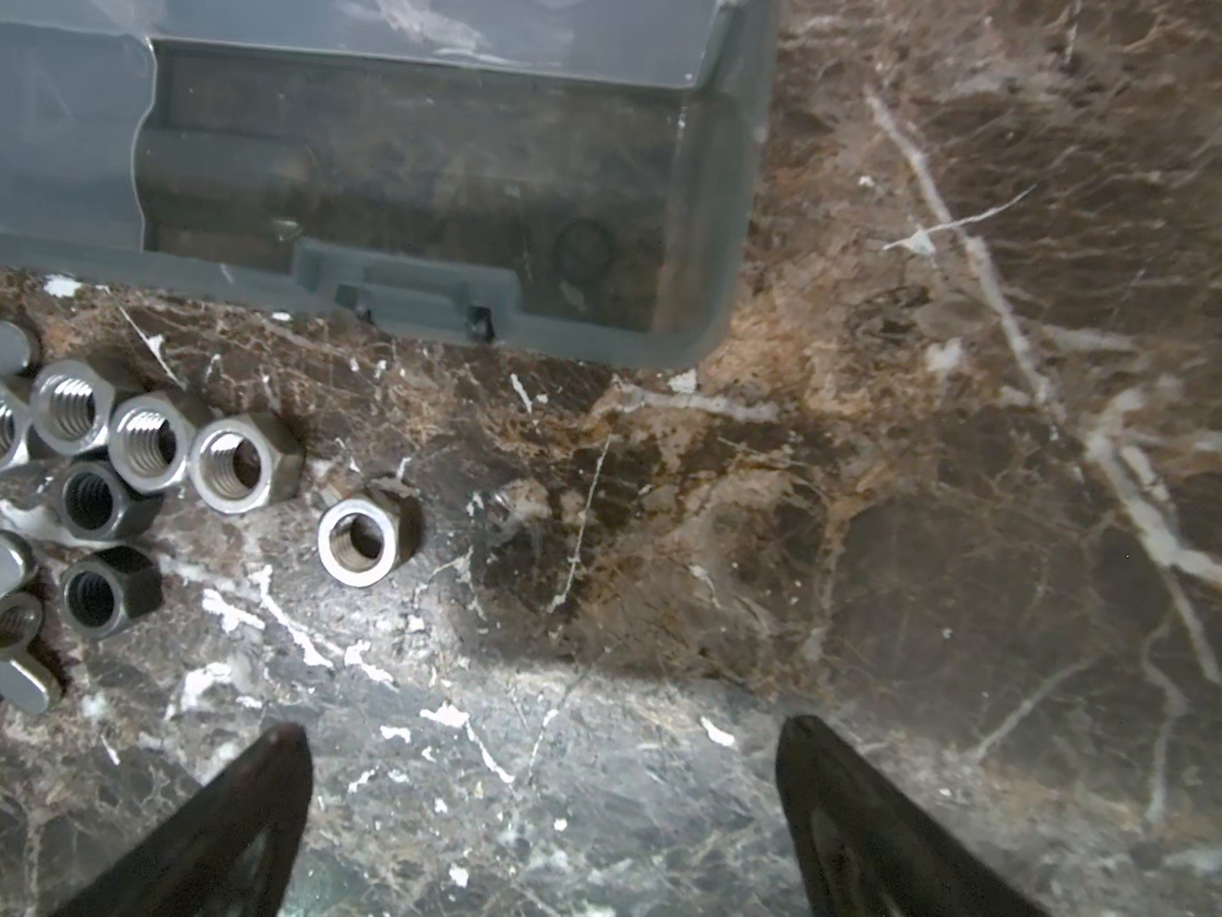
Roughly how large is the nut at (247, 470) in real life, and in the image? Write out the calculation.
True span: about 2.3 cm
Endpoints: (232, 417), (259, 507)
Span in pixels = sqrt((259 - 232)^2 + (507 - 417)^2) = 94 px
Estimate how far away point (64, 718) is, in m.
0.16
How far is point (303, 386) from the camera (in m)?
0.14
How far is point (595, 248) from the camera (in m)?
0.13
